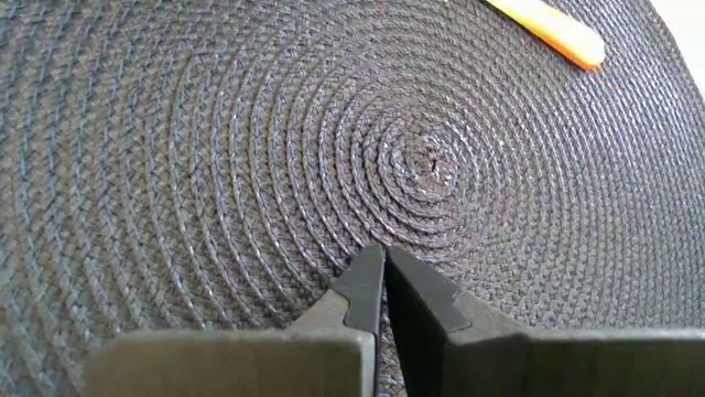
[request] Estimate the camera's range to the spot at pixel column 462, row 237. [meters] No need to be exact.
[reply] About 0.14 meters.
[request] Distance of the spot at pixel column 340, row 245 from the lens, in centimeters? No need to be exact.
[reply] About 12 centimeters.
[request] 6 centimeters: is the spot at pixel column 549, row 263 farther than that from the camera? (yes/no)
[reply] Yes.
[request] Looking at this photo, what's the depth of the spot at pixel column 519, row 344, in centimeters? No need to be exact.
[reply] About 4 centimeters.
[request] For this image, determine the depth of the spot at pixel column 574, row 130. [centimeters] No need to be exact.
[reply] About 18 centimeters.
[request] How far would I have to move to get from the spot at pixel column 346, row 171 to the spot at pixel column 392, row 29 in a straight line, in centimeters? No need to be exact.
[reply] About 7 centimeters.
